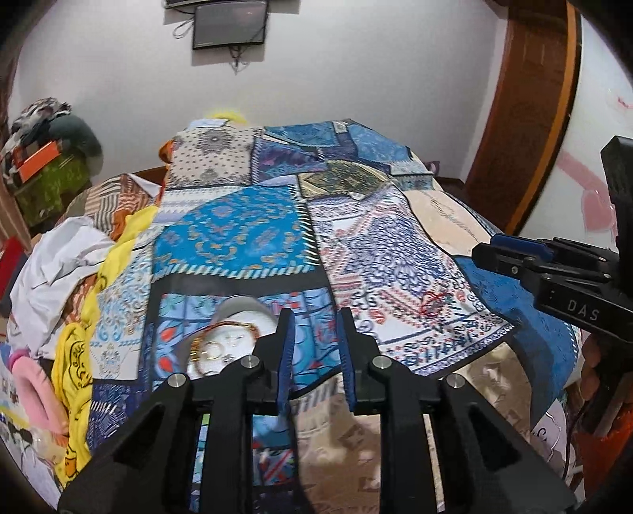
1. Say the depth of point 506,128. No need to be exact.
About 131 cm.
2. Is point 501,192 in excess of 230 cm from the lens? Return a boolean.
False
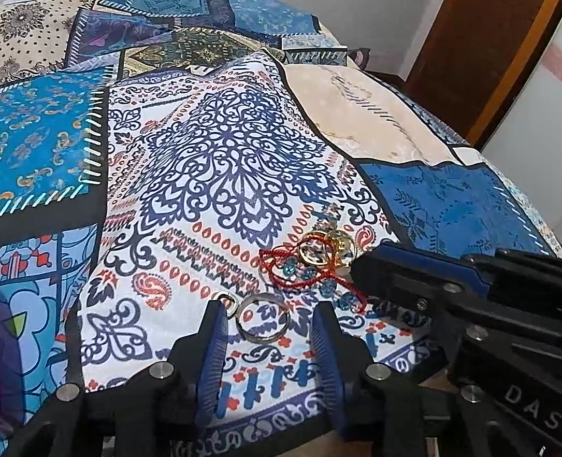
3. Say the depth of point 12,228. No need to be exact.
About 15 cm.
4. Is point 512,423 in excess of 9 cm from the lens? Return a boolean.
False
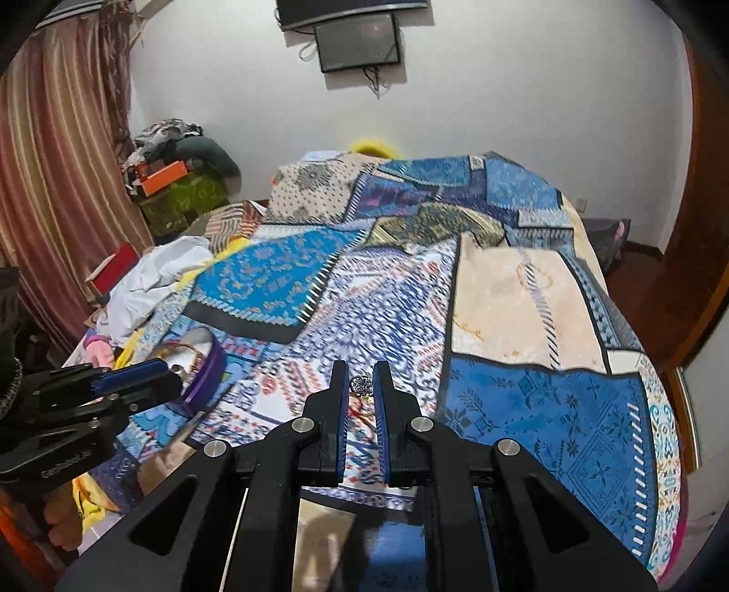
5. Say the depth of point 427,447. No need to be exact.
About 7 cm.
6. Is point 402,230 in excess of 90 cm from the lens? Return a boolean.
False
